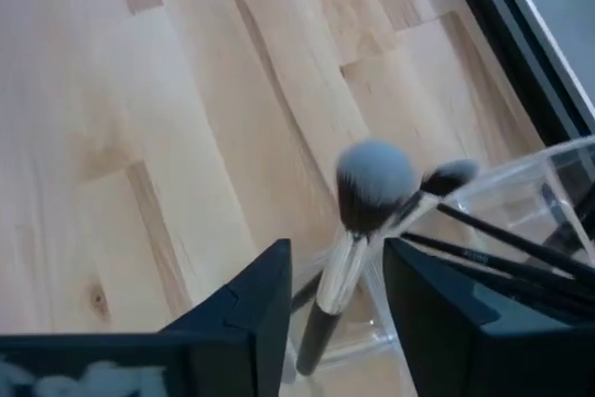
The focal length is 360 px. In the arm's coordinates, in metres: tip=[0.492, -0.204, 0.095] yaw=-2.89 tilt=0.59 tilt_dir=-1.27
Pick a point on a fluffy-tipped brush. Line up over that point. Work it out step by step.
Fluffy-tipped brush: at (359, 211)
Where the gripper would land: (344, 256)
Offset right in the picture ≈ 0.003 m
Offset up in the picture ≈ 0.011 m
Picture right, in the arm's axes = (cos(yaw), sin(yaw)) = (cos(-2.89), sin(-2.89)) = (-0.969, -0.249)
Picture up, in the arm's axes = (-sin(yaw), cos(yaw)) = (0.249, -0.969)
Move = offset right × picture right + offset up × picture up = 0.003 × (-0.969, -0.249) + 0.011 × (0.249, -0.969) = (0.000, -0.011) m
Goal = tip + move = (0.492, -0.204) + (0.000, -0.011) = (0.492, -0.215) m
Distance to move = √(0.000² + (-0.011)²) = 0.011 m
Already lined up (within 0.02 m)? 0.011 < 0.02, so yes
